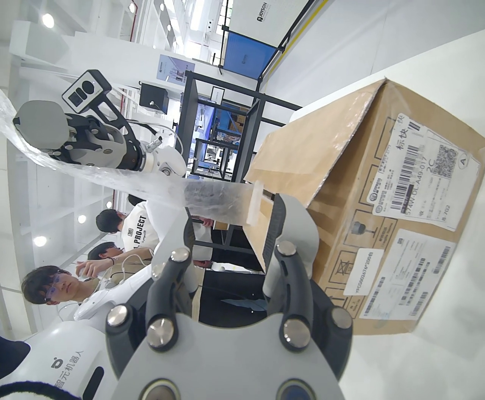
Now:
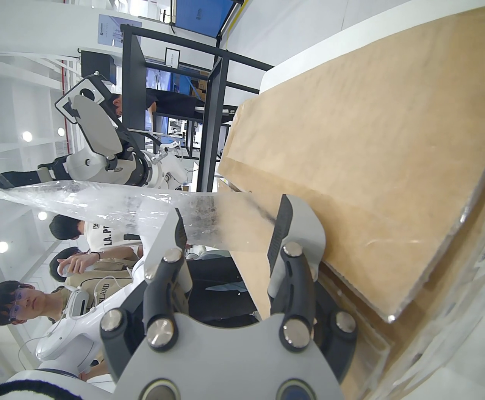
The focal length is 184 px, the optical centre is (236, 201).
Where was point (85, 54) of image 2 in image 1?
[144, 86]
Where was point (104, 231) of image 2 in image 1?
[140, 233]
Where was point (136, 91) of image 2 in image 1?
[188, 123]
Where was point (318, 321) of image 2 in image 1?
on the gripper
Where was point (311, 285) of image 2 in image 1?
on the gripper
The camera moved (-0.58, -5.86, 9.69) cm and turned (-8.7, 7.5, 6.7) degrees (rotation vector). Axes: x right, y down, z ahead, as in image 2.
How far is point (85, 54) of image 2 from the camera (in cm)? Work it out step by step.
Match in image 1: (144, 86)
Lens distortion: too large to triangulate
Depth ≈ 246.5 cm
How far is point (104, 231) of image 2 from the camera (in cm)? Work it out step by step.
Match in image 1: (140, 233)
Lens distortion: small
Without the rotation = (140, 233) rotated by (8.7, -7.5, -6.7) degrees = (113, 219)
Parallax in y = 219 - 231 = -12 px
Pixels from centre = 219 - 201 = 18 px
Depth = (focal length × move down - pixels from centre × move ahead) / parallax = (184 × (-5.86) - 18 × 9.69) / (-12) = (-1078.24 - 174.42) / (-12) = -1252.66 / (-12) = 104.4 cm
